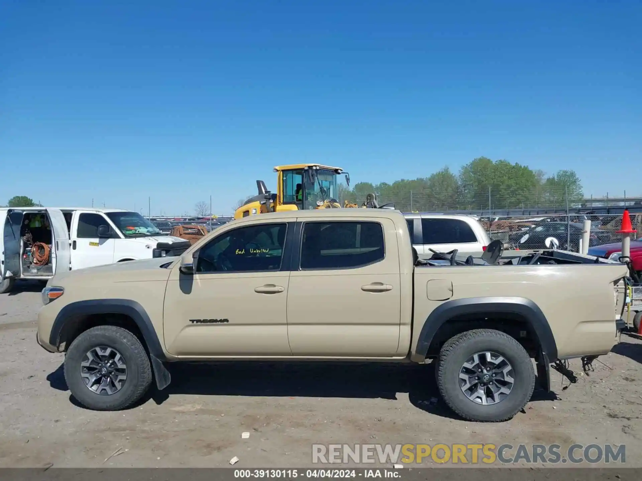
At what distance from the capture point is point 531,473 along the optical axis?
3.66m

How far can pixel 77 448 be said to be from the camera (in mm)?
4062

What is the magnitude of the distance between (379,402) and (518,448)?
1386mm

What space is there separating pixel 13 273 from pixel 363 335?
34.8ft

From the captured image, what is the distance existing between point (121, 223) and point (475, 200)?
20.2 meters

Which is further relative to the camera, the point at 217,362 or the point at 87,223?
the point at 87,223

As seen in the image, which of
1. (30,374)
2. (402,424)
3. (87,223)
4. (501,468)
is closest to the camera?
(501,468)

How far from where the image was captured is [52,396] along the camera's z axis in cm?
521

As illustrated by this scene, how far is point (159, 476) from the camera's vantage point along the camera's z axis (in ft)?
11.8

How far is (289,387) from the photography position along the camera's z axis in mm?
5348

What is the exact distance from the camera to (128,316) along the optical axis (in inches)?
190

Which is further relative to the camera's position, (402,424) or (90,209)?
(90,209)

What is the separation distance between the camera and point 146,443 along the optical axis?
13.5ft

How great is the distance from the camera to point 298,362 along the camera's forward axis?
4.92 metres

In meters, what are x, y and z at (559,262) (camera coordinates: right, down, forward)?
(2.55, 0.24, 5.28)

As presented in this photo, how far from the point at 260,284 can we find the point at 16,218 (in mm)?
9825

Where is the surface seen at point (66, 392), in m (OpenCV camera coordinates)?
(-2.73, 1.64, 5.30)

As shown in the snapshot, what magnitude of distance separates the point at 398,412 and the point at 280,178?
10.5 m

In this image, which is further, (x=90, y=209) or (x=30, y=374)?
(x=90, y=209)

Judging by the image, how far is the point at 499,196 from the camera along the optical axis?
2759 centimetres

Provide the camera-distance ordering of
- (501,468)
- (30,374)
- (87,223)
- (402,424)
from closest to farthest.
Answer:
(501,468) < (402,424) < (30,374) < (87,223)

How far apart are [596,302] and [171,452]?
377 centimetres

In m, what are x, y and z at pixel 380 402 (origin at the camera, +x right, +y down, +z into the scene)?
(0.59, 1.62, 4.92)
